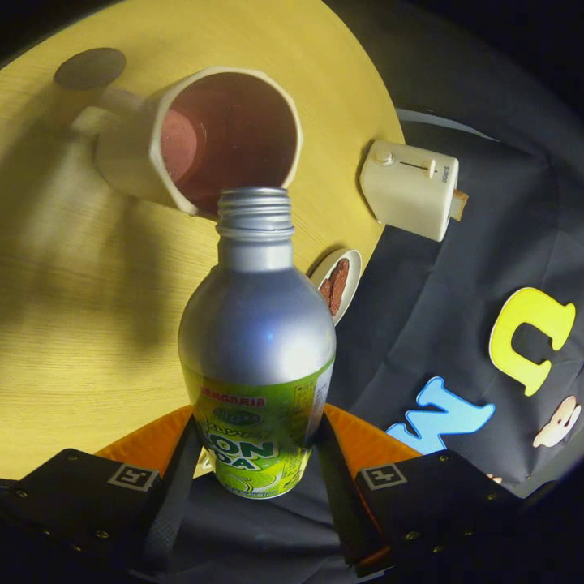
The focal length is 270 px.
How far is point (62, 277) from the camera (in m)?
0.171
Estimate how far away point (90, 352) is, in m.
0.214
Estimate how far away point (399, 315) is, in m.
0.670
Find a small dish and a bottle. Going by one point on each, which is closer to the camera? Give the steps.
Small dish: pixel (354, 260), depth: about 52.8 cm
Bottle: pixel (257, 329), depth: about 8.2 cm
Compare the depths: 8.2 < 52.8
Closer to the camera: bottle
